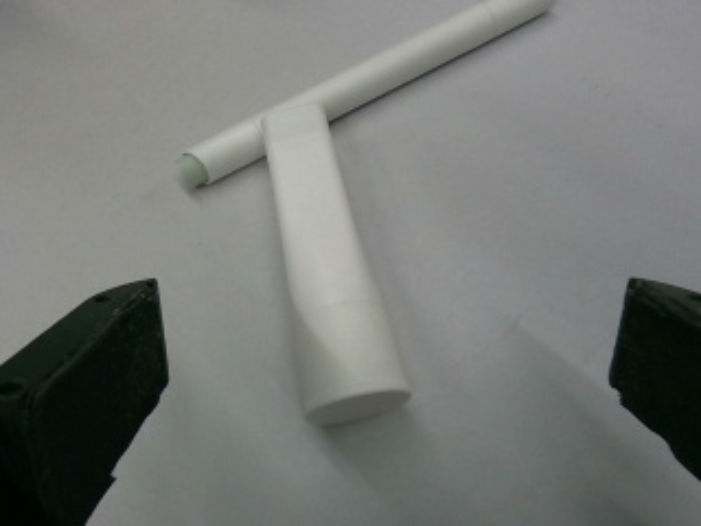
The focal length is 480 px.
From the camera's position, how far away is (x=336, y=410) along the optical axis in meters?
0.10

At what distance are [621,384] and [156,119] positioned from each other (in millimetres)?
166

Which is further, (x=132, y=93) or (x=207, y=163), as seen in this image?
(x=132, y=93)

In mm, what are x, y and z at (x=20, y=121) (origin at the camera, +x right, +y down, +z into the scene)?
(-127, -55, 181)

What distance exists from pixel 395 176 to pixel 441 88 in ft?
0.13

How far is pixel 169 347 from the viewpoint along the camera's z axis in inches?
5.18

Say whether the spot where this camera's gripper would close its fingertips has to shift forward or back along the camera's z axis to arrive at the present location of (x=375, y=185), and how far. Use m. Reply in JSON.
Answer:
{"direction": "forward", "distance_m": 0.037}

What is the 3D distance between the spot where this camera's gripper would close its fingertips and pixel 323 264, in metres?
0.01

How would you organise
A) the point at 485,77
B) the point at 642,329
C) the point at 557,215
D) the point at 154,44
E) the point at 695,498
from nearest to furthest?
the point at 642,329 → the point at 695,498 → the point at 557,215 → the point at 485,77 → the point at 154,44

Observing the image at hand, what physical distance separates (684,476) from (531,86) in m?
0.12

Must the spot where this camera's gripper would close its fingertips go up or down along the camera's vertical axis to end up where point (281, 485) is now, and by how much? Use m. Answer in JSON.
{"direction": "down", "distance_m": 0.046}

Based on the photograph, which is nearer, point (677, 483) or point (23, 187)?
point (677, 483)

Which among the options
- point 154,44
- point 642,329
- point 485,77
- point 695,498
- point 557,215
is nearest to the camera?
point 642,329

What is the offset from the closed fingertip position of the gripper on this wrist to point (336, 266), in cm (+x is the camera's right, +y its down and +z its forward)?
(-1.0, -0.6, 0.1)

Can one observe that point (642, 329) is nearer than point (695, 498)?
Yes

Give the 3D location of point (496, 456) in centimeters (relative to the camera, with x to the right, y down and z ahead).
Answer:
(3.4, 4.5, 11.1)

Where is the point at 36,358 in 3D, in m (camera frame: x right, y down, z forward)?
(-0.042, 0.013, 0.063)

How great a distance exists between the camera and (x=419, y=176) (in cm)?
14.9

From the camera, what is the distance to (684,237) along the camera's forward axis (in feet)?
0.43

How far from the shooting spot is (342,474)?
112 millimetres

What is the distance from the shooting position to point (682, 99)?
15.1cm

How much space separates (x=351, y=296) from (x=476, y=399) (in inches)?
1.60

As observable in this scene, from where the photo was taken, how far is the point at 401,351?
0.12 m

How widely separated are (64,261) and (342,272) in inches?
3.77

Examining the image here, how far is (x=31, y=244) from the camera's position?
15.3 centimetres

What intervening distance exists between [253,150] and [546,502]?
0.12 m

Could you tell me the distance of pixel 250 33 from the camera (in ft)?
0.62
